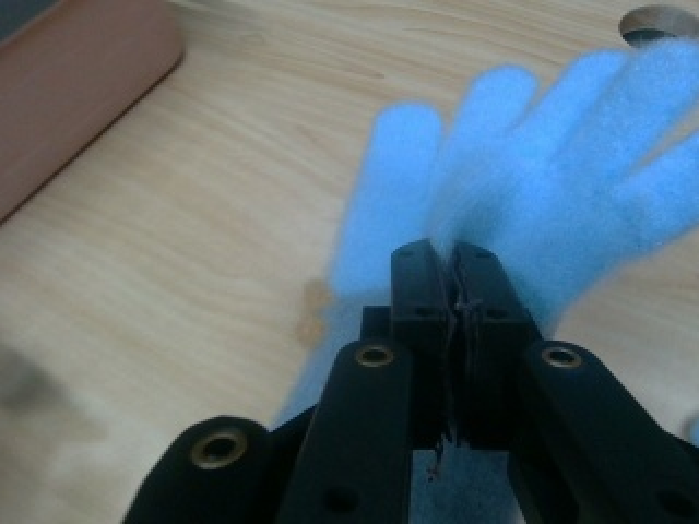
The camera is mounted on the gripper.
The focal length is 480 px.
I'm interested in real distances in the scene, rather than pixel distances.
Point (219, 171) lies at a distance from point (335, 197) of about 7 cm.
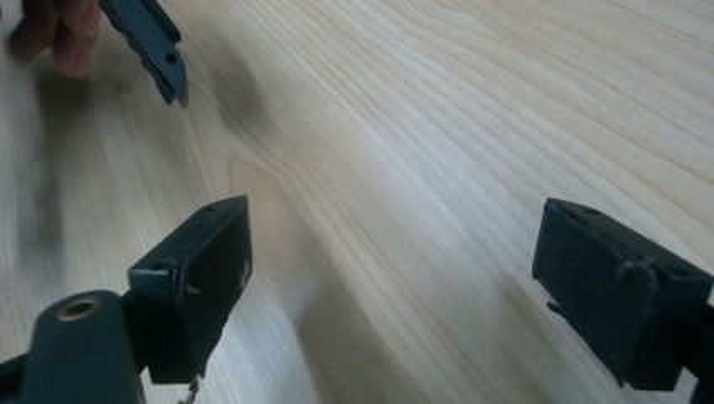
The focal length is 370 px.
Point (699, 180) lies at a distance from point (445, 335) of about 10 cm.
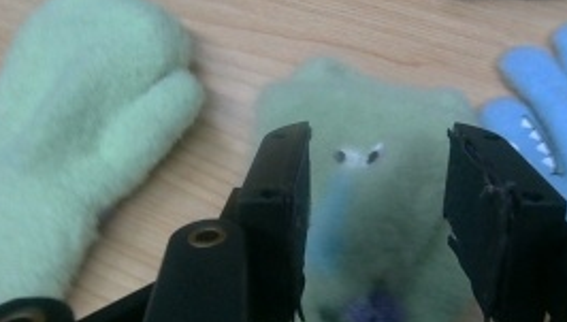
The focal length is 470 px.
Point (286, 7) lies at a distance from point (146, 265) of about 12 cm.
